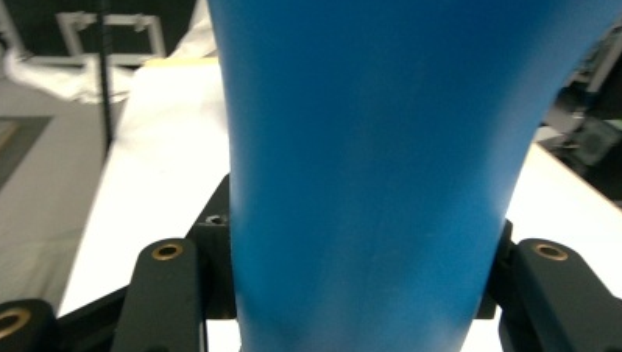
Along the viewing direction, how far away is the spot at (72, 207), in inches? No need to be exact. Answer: Roughly 44 in.
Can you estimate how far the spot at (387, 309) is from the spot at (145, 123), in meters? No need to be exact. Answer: Roughly 0.44 m.
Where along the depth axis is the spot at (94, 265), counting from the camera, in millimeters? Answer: Roughly 275 mm.
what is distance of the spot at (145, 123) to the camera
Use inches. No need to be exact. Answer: Roughly 17 in.
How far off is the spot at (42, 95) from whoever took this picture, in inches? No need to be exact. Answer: Roughly 64 in.
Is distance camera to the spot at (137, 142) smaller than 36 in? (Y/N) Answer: Y.
